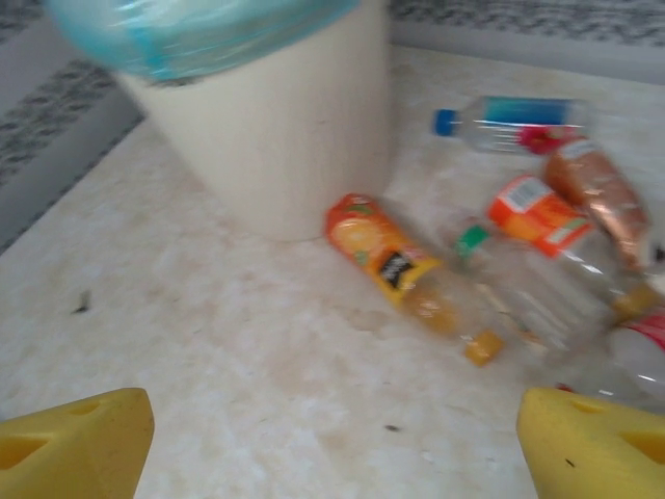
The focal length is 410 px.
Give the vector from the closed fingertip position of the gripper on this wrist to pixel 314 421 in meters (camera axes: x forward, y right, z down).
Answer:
(0.269, -0.017, 0.114)

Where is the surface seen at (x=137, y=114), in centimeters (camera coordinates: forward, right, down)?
(74.1, -35.6, -25.4)

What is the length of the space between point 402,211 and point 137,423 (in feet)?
1.33

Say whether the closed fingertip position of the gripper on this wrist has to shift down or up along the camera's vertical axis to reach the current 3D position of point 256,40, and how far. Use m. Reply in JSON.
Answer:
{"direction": "up", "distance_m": 0.172}

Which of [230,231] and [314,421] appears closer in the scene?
[314,421]

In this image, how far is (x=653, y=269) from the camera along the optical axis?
33.8 cm

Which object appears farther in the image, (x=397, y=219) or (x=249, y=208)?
(x=397, y=219)

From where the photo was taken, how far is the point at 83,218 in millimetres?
575

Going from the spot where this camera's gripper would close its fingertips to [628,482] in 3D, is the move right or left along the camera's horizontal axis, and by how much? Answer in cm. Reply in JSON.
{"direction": "right", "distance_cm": 4.4}

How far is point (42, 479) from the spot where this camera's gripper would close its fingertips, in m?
0.06

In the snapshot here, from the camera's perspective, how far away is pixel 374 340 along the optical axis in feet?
1.28

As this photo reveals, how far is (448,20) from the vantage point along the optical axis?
0.57 metres

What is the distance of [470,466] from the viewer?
320mm

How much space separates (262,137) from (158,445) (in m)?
0.30

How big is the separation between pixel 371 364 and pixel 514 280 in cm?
14.8

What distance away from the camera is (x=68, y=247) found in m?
0.55

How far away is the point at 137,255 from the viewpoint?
51.4 cm

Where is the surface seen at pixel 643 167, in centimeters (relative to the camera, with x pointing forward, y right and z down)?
(43.0, 33.1, -9.2)

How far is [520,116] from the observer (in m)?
0.44

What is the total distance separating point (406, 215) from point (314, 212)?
107 mm

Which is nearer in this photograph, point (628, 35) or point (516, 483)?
point (516, 483)

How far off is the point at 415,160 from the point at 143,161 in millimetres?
404

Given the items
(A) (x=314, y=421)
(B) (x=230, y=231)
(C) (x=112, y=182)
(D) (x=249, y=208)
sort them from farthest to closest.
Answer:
(C) (x=112, y=182), (B) (x=230, y=231), (D) (x=249, y=208), (A) (x=314, y=421)

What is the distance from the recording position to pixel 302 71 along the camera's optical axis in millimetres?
296

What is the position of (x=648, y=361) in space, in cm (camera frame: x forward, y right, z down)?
(28.4, 22.2, 7.5)

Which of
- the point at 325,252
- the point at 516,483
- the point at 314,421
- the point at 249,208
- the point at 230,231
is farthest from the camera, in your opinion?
the point at 230,231

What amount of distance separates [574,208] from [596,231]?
28mm
